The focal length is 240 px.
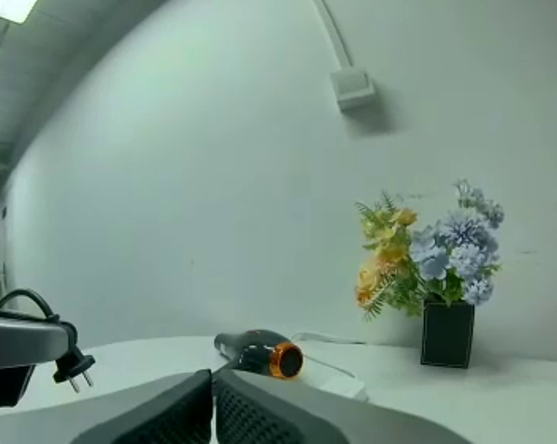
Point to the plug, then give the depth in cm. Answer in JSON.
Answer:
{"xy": [75, 371], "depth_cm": 10.8}

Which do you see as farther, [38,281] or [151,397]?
[38,281]

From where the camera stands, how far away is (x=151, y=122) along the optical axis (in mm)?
836

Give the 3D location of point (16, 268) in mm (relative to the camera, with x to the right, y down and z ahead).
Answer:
(-2746, 425, 1554)

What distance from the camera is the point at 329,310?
0.57 metres

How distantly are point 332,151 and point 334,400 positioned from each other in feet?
1.92

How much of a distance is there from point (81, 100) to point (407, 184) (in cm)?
172.2

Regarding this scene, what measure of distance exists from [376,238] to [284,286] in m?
0.30

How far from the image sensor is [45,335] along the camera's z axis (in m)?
0.09

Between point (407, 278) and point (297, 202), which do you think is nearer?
point (407, 278)

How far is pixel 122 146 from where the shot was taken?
896mm

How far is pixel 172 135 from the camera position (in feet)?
2.58

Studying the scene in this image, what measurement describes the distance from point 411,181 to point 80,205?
1435mm

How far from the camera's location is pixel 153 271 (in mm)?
775

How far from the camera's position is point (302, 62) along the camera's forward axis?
0.64 meters

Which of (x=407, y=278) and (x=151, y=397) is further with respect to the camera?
(x=407, y=278)

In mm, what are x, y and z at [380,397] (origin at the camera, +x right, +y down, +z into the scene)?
(173, 262, 319)

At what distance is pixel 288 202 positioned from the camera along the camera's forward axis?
0.63 metres
